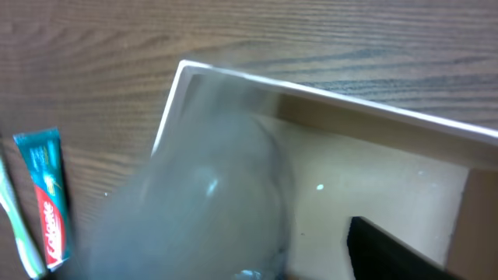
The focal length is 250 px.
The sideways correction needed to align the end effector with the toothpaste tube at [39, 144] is 19.7 centimeters left.
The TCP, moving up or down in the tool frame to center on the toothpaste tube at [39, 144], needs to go 3.2 centimeters down.
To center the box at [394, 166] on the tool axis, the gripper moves 11.1 centimeters right and 2.6 centimeters down.
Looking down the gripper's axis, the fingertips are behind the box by 9.2 centimeters.
